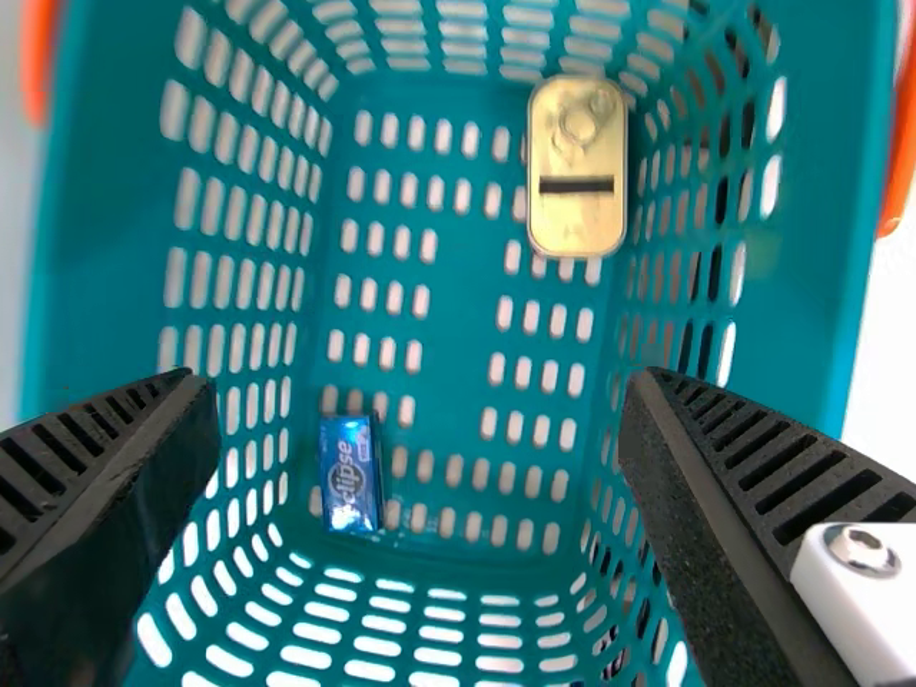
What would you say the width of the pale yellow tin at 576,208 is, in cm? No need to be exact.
Around 6 cm

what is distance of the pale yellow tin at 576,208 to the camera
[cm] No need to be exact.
Around 32 cm

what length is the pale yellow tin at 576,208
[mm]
Around 103 mm

